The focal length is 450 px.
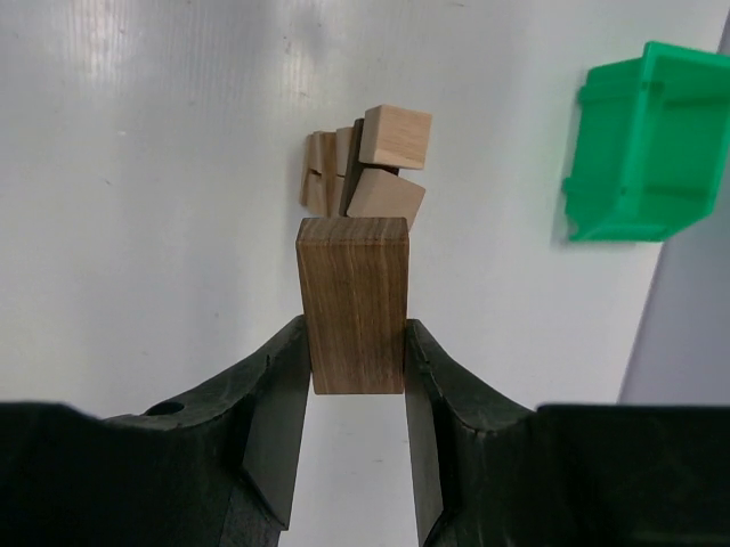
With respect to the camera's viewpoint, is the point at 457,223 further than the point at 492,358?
No

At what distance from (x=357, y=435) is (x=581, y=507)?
0.475 m

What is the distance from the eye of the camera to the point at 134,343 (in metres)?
0.383

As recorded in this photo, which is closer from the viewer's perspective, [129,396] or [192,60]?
[192,60]

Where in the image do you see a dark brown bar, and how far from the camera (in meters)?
[351, 303], 0.132 meters

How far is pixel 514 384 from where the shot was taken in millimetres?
523

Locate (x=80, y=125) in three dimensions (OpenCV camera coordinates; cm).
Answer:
(-21.9, -10.8, 33.1)

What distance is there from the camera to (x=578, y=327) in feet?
1.737

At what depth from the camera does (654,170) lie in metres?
0.484

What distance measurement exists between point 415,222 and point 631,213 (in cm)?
26.0

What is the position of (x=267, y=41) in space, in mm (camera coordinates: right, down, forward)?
(-85, -182, 353)

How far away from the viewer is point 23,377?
0.364 metres

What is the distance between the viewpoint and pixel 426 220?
1.426ft

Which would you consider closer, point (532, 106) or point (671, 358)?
point (532, 106)

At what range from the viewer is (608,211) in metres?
0.414

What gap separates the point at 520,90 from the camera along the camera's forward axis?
428 mm
